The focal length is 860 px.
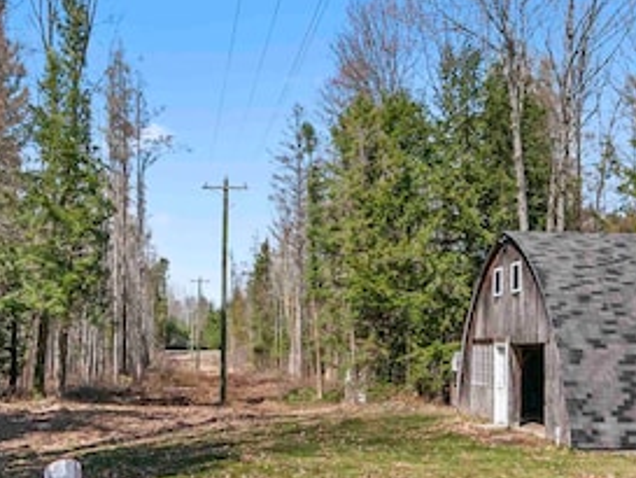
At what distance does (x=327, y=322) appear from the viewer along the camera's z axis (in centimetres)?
3467

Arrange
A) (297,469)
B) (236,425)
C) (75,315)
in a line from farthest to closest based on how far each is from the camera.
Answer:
(75,315), (236,425), (297,469)

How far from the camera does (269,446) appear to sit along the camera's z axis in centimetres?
1779

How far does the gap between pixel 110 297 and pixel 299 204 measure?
32.8ft

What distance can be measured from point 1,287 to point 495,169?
61.7 ft

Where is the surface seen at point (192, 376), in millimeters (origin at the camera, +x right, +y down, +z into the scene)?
(-6520, 7158, 44320)

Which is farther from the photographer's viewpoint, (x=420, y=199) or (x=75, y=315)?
(x=75, y=315)

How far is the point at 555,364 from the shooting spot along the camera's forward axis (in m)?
17.4

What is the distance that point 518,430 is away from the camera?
19.8 meters

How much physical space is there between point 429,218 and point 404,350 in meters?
4.74

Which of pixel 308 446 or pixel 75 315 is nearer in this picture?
pixel 308 446

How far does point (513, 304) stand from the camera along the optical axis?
2080cm

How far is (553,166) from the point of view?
32472 mm

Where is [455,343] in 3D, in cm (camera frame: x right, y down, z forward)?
(461, 354, 2873)

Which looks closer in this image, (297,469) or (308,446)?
(297,469)

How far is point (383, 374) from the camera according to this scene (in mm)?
30692

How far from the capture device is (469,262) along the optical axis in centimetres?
3013

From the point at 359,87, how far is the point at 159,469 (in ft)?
84.0

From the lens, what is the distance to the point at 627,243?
21543 millimetres

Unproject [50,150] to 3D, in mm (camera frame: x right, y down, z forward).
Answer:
(-9196, -2980, 30132)

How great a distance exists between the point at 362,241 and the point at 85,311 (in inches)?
515

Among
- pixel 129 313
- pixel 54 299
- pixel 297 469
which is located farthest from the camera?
pixel 129 313

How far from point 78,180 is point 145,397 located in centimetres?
810
